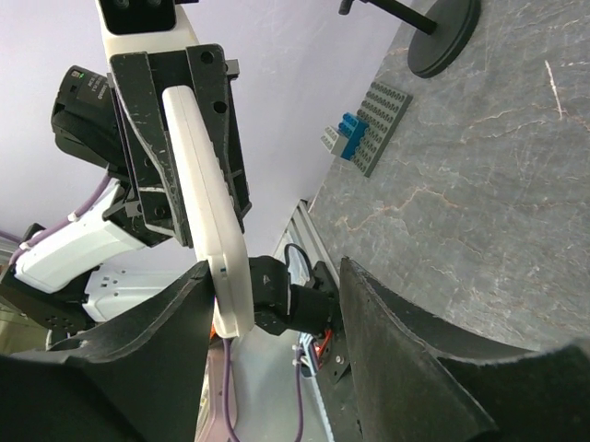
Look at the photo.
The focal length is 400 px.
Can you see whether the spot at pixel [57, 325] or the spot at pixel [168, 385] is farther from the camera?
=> spot at pixel [57, 325]
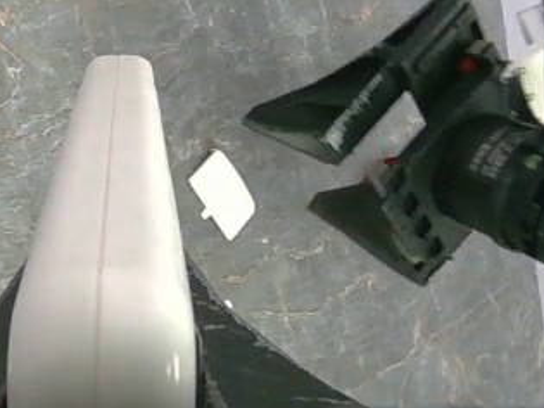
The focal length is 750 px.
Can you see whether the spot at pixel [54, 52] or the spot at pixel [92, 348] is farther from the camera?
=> spot at pixel [54, 52]
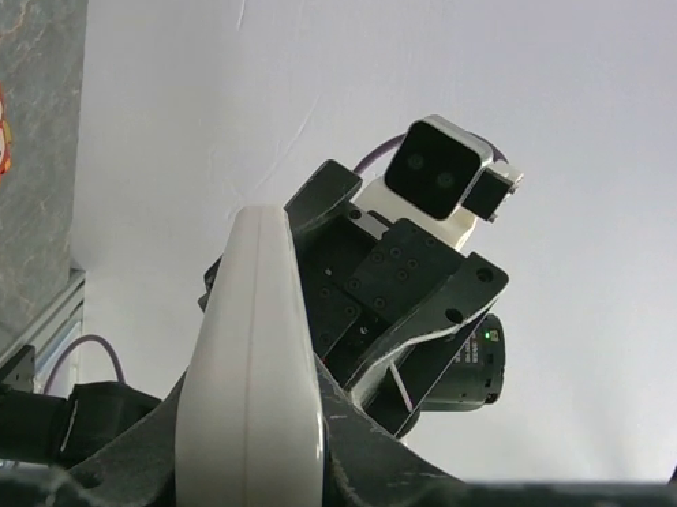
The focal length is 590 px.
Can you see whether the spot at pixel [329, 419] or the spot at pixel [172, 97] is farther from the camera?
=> spot at pixel [172, 97]
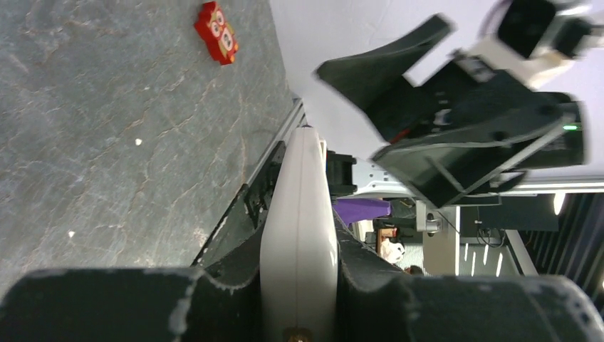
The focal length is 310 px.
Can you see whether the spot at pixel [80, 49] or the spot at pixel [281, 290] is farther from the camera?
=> spot at pixel [80, 49]
